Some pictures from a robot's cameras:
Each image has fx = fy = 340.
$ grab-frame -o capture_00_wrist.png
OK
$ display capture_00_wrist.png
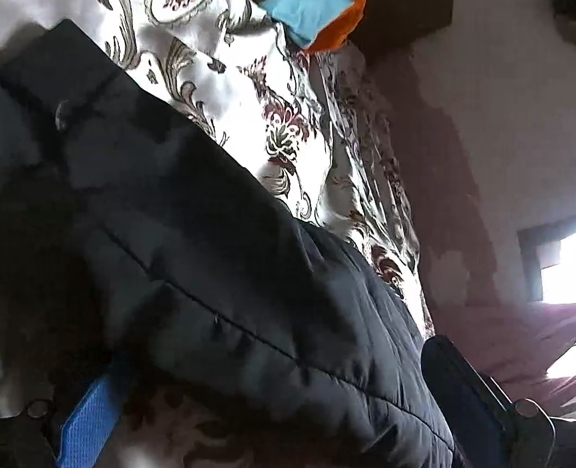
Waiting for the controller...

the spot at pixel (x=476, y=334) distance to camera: 44 inches
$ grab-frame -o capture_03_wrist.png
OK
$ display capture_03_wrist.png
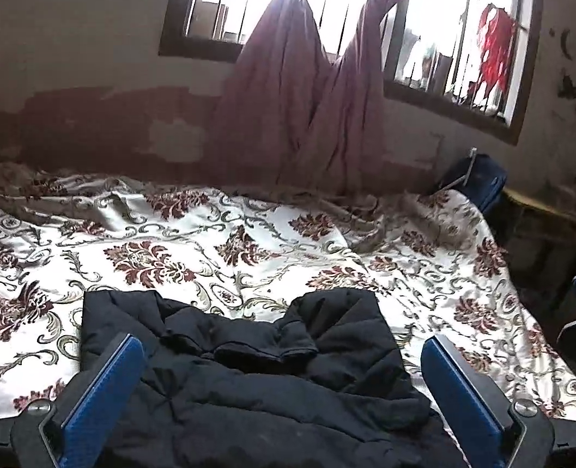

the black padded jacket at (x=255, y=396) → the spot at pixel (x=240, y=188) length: 34 inches
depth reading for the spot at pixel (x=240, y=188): 45 inches
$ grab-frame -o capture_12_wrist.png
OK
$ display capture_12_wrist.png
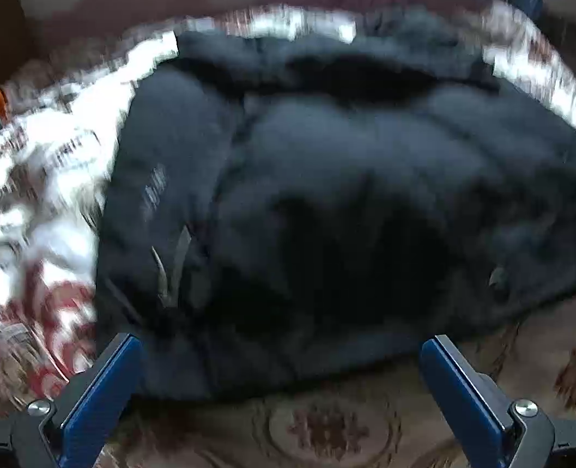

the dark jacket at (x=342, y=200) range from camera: 7 inches
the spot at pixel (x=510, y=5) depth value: 38 inches
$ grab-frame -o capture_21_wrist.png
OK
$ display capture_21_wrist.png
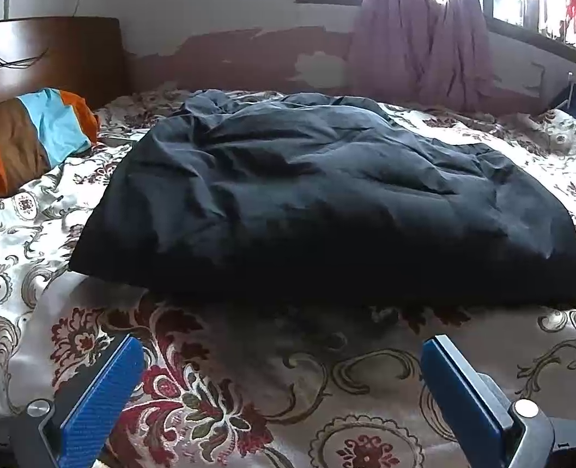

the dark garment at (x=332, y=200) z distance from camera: 10 inches
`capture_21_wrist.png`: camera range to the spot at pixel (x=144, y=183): 11 inches
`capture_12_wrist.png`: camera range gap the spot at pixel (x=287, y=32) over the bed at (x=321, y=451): 27 inches
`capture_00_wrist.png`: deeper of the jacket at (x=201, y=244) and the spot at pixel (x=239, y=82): the spot at pixel (x=239, y=82)
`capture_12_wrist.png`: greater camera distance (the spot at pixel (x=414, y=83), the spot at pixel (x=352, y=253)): the spot at pixel (x=414, y=83)
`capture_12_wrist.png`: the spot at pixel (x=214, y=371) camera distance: 6 inches
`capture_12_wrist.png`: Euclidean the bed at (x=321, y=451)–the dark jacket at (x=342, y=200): 6 inches
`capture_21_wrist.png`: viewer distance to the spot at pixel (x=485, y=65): 46 inches
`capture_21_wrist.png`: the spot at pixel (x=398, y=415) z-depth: 8 inches
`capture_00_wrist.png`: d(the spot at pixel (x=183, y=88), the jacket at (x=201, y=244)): 6 inches
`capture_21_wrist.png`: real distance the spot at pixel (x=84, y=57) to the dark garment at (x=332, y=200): 53 inches
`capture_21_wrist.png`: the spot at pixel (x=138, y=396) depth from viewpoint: 7 inches
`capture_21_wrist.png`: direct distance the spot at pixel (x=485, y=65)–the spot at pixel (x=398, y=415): 60 inches
